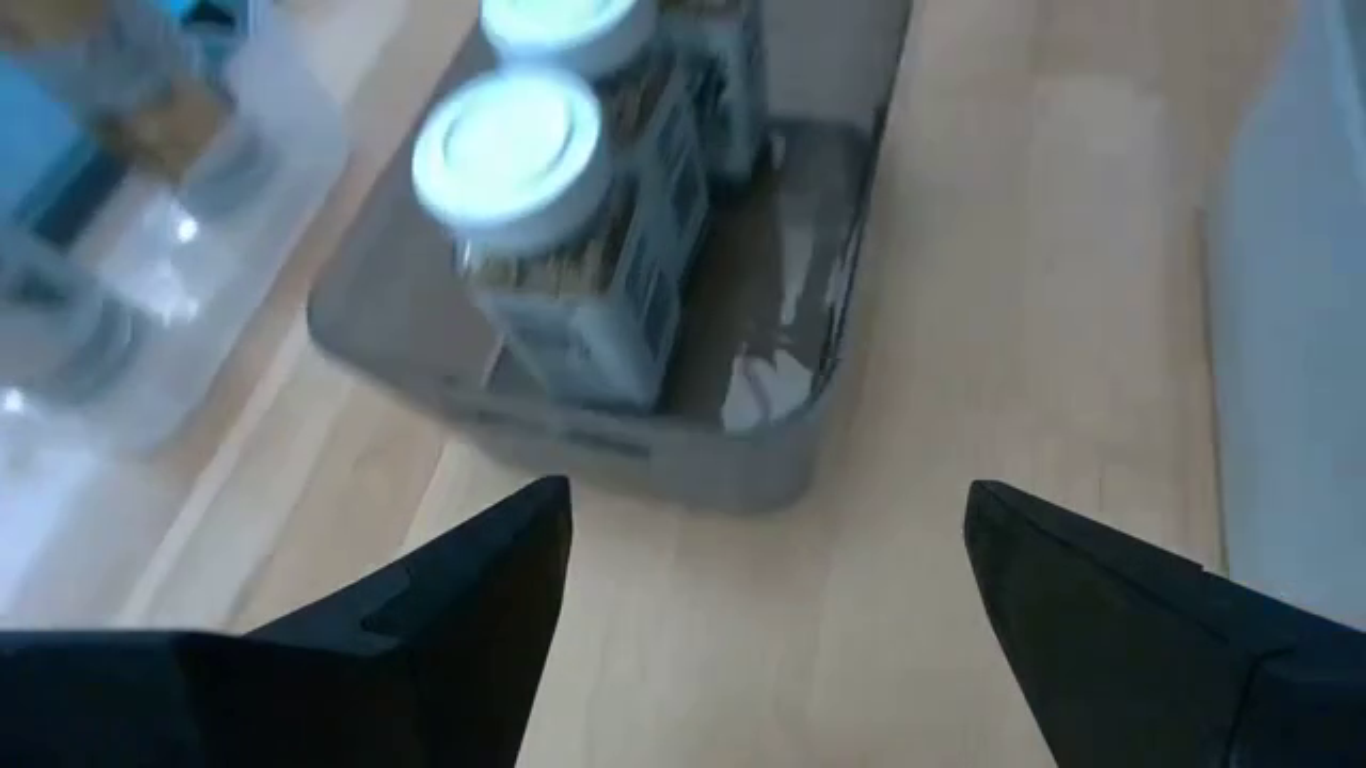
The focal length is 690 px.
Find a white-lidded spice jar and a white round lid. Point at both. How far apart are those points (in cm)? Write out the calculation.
White-lidded spice jar: pixel (562, 242), depth ≈ 16.4 cm
White round lid: pixel (509, 150), depth ≈ 15.4 cm
Difference across the image ≈ 2.1 cm
Depth difference = 16.4 - 15.4 = 1.0 cm
Distance = √(difference across the image² + depth difference²) = √(2.1² + 1.0²) = 2.3 cm
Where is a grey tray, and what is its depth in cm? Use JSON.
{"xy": [718, 451], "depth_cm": 15.9}
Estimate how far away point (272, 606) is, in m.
0.230
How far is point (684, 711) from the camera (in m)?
0.196
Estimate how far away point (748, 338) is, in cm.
24.8
